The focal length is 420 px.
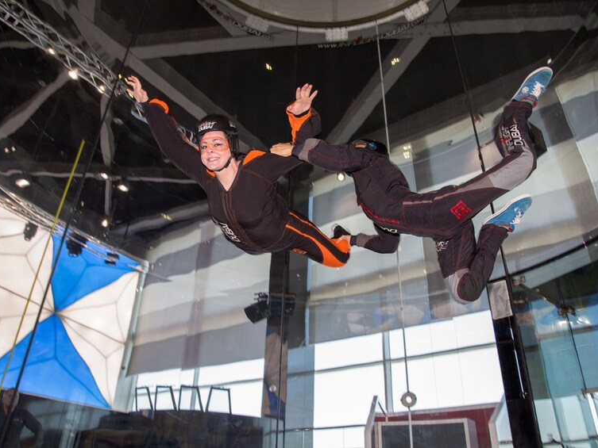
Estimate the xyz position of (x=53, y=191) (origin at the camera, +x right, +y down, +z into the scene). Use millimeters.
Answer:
(-1789, -237, 3084)

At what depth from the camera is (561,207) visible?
2867mm

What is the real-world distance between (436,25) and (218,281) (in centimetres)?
319

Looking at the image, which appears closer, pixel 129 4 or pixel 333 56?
pixel 129 4

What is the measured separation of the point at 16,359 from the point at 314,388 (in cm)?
208

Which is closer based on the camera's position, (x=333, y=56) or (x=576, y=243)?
(x=576, y=243)

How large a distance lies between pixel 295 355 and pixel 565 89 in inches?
114

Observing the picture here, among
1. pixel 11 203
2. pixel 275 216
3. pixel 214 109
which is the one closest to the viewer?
pixel 275 216

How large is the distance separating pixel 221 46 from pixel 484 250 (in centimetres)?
318

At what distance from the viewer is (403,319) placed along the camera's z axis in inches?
123

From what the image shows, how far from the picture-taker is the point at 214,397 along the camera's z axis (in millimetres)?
3340

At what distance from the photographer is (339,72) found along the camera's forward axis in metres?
4.43

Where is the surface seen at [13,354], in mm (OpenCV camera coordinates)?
(-1790, 821, 2651)

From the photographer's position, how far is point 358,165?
2.32 metres

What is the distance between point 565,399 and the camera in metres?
2.51

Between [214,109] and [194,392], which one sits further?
[214,109]

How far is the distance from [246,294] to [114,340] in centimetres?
113

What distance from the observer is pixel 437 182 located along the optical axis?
12.0ft

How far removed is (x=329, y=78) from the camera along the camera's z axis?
4.46m

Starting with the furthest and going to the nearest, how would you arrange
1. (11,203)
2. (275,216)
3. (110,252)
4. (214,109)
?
(214,109), (110,252), (11,203), (275,216)

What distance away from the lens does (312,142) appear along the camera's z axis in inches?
87.3

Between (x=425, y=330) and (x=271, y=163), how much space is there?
177 centimetres

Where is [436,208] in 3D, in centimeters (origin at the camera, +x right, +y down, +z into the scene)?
(67, -8, 206)
